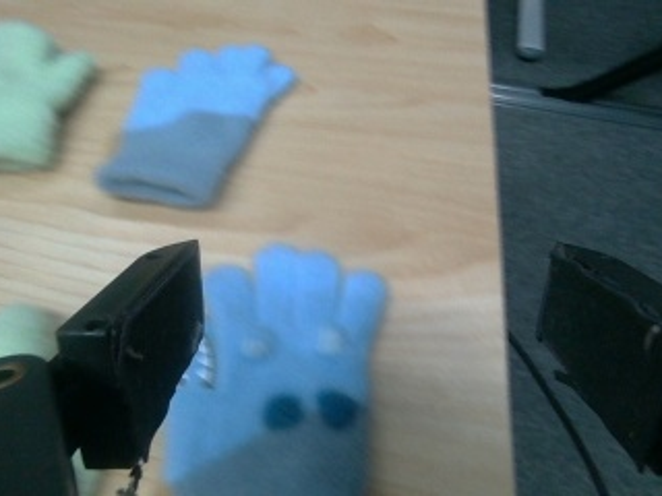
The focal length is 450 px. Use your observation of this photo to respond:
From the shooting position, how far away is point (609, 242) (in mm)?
945

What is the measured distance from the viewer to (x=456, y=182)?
23.7 cm

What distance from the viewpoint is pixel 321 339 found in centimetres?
17.6

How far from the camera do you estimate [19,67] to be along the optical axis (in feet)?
0.800

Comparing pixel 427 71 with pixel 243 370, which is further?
pixel 427 71

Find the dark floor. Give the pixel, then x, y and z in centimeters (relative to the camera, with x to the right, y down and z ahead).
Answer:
(611, 156), at (67.8, -22.3, 108.8)

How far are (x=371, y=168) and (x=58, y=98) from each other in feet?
0.579

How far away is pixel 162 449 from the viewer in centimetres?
16.2

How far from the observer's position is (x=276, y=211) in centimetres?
22.3

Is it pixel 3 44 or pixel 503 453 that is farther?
pixel 3 44

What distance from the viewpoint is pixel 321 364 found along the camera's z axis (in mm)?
169

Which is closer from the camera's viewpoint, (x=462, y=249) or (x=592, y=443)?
(x=462, y=249)

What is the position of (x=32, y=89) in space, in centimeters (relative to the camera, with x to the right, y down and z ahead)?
(-16.1, -8.5, 23.8)

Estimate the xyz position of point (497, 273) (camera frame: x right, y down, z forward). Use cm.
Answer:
(7.6, 1.2, 20.5)

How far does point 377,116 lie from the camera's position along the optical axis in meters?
0.264

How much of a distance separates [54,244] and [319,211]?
12.7 cm

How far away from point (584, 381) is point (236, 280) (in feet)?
0.466

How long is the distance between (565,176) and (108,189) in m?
1.068
